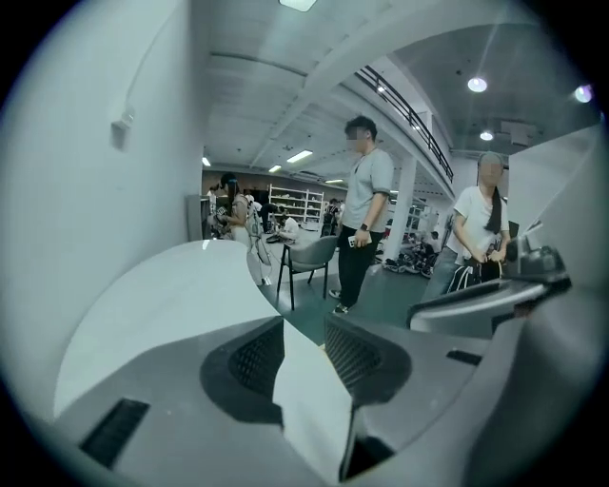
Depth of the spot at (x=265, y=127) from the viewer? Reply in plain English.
The spot at (x=265, y=127) lies at roughly 245.6 centimetres from the camera.

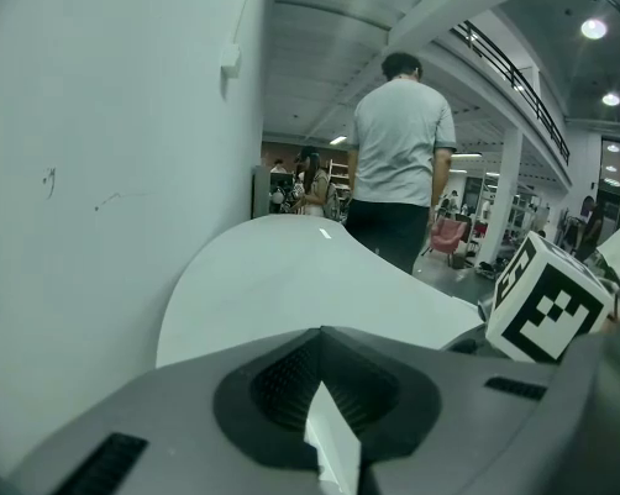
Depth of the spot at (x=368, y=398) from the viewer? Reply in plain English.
The spot at (x=368, y=398) lies at roughly 7.0 centimetres from the camera.

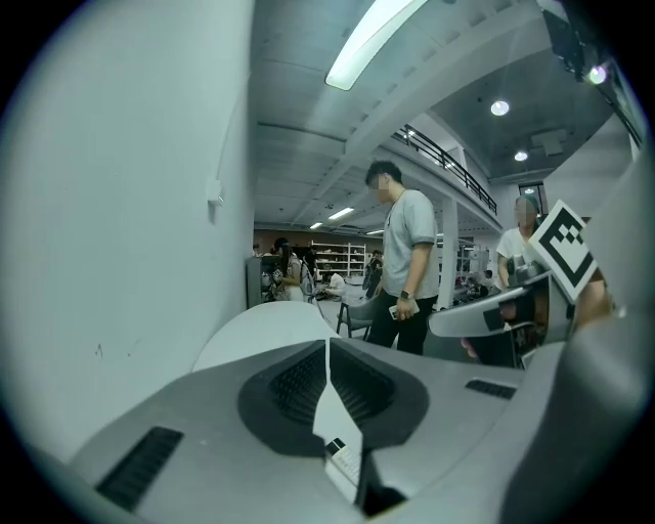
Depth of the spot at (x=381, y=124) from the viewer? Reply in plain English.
The spot at (x=381, y=124) lies at roughly 106.7 centimetres from the camera.

